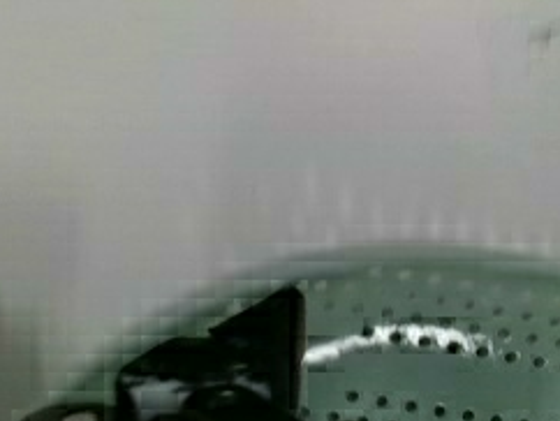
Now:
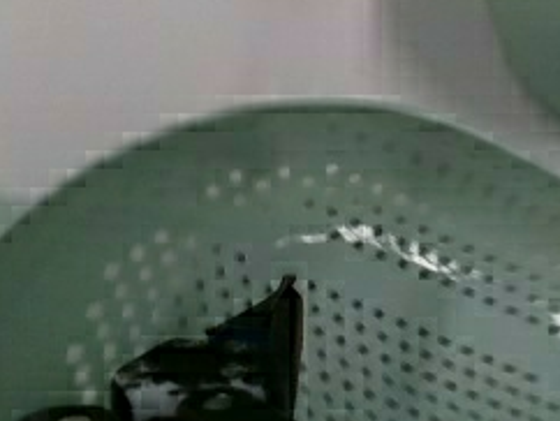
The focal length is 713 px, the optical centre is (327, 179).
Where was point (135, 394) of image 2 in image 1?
on the gripper
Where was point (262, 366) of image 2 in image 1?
on the gripper
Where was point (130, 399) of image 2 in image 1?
on the gripper
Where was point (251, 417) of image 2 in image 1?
on the gripper
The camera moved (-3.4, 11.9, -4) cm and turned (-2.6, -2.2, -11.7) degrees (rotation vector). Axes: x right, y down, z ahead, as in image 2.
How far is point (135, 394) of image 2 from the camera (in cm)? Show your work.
Same point in image 1: it moves with the camera, so can't triangulate
Depth ≈ 10.5 cm
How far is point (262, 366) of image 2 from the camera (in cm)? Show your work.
Same point in image 1: it moves with the camera, so can't triangulate
Depth ≈ 11.5 cm
